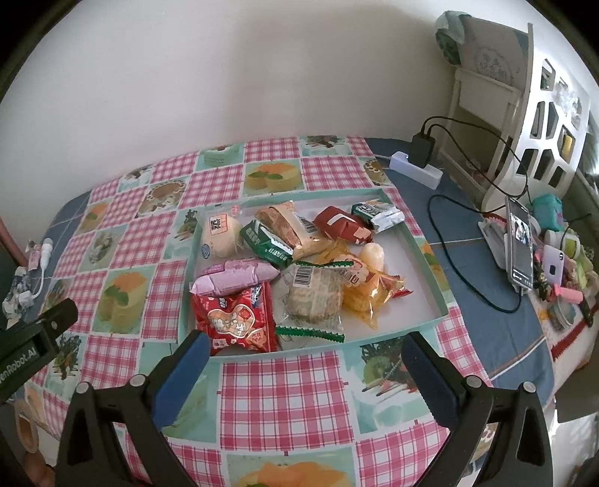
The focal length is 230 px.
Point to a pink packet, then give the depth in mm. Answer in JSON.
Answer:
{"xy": [236, 277], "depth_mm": 230}

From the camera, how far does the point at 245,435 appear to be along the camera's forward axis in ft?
0.536

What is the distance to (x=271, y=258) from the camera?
24.8cm

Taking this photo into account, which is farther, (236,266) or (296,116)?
(296,116)

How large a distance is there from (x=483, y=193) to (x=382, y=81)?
0.370 metres

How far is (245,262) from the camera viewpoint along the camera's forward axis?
23.8 cm

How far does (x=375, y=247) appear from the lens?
25.7 centimetres

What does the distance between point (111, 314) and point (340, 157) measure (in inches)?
20.49

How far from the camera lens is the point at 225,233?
270 millimetres

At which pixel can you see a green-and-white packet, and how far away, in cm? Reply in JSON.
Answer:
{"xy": [378, 215], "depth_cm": 28.4}

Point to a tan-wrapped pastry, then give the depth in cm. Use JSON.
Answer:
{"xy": [290, 225], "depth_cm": 28.2}

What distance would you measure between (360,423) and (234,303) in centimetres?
17.0

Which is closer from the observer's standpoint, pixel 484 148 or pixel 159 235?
pixel 159 235

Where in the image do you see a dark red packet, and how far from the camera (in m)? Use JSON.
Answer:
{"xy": [343, 225], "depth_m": 0.252}

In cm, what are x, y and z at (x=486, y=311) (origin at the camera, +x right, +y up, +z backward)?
(25.2, -6.5, -23.8)

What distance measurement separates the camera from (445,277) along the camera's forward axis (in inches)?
10.80

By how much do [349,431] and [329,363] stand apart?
7.5cm

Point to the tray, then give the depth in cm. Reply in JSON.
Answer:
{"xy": [411, 281], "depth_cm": 26.8}

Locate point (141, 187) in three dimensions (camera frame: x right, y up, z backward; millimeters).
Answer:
(-392, 187, -434)

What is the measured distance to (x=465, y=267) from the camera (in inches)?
11.15

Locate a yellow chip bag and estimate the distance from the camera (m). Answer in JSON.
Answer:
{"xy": [369, 294], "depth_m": 0.216}

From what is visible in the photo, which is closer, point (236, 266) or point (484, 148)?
point (236, 266)

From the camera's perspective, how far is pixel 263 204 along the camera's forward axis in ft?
1.095
